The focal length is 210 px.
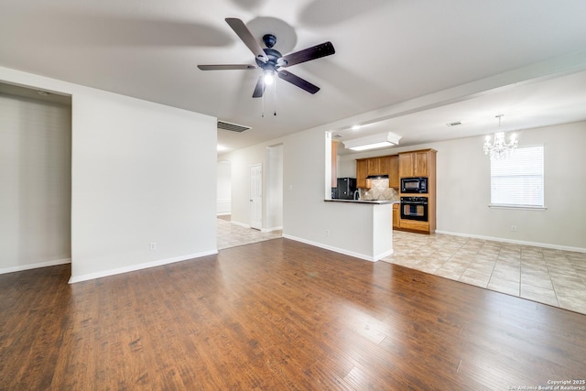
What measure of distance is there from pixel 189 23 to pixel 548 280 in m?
5.34

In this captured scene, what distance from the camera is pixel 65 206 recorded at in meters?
3.66

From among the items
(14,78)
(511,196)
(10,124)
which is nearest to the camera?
(14,78)

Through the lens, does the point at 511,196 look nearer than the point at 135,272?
No

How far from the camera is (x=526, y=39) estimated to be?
2.00 m

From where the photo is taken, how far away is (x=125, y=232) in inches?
130

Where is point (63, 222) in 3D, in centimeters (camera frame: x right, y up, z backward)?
(-400, -48, -366)

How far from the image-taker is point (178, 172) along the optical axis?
12.3ft

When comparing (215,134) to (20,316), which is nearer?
(20,316)

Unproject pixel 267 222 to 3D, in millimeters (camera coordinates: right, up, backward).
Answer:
(-759, -800, -6336)

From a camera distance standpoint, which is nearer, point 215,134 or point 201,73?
point 201,73

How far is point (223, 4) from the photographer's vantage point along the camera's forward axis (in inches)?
64.9

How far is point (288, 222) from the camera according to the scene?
18.0 feet

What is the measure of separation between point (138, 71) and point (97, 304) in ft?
9.08

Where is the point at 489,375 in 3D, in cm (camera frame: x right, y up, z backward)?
(136, -125, -146)

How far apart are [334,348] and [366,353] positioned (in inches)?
9.8

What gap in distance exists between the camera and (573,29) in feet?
6.13

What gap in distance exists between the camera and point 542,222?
4.69m

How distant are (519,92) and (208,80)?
442cm

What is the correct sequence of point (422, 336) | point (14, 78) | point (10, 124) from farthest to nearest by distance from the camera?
point (10, 124)
point (14, 78)
point (422, 336)

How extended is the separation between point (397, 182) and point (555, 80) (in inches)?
159

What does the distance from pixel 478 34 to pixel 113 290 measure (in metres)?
4.88

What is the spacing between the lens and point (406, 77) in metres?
2.68
